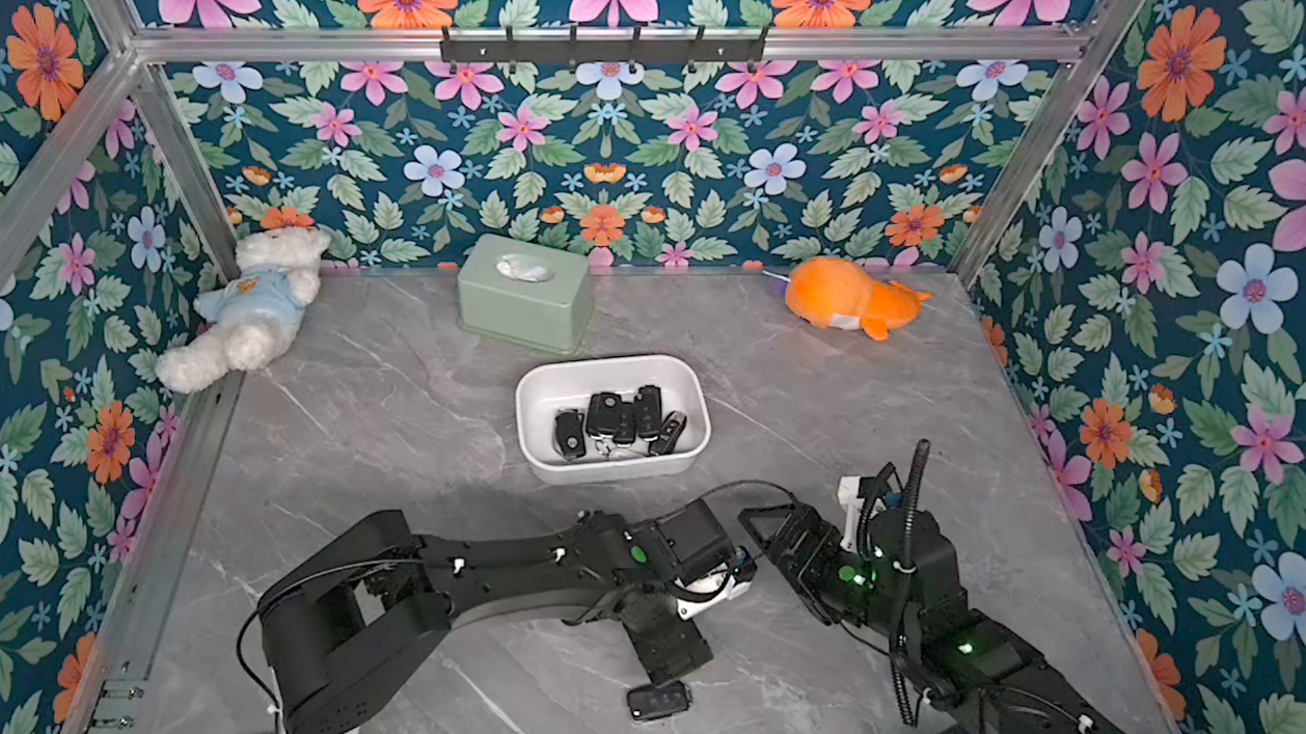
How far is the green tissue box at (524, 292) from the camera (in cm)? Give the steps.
Opposite edges: (457, 285), (590, 298)
Physical span ≈ 19.4 cm
Apparent span = √((590 - 457)² + (298 - 285)²) = 134 px
Focal length ≈ 760 px
Distance = focal length · physical span / apparent span = 760 · 19.4 / 134 = 110.0 cm
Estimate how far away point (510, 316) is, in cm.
109.1
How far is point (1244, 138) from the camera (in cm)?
75.9
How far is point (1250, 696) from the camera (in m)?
0.761
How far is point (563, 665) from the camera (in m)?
0.851
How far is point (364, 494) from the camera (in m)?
0.980
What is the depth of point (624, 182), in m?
1.136
